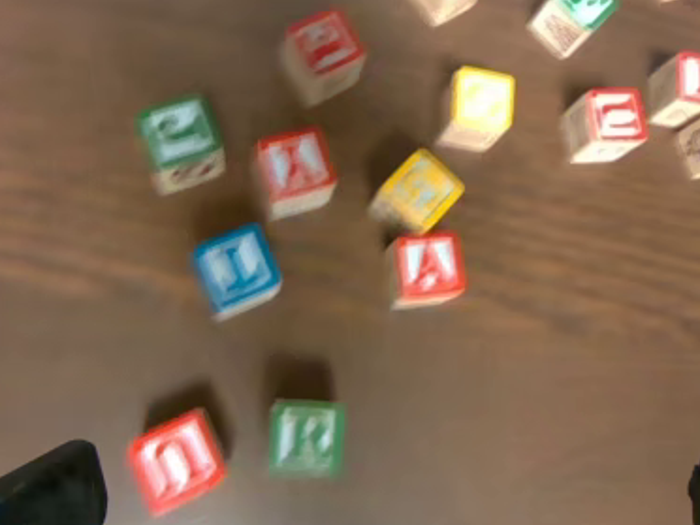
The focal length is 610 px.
Q1. If this photo were mirrored horizontally, which would appear on the right, the red-lettered cube @ <177, 465> or the yellow-topped cube @ <420, 190>?
A1. the red-lettered cube

Q2. Rotate the picture 90 degrees clockwise. Does the yellow-topped cube @ <420, 190> end up above or below the red-lettered cube @ <177, 465>?
A2. below

Q3. Turn the image a quarter turn anticlockwise: which of the yellow-topped cube @ <420, 190> or the red-lettered cube @ <177, 465> is then nearer the right-hand edge?
A3. the red-lettered cube

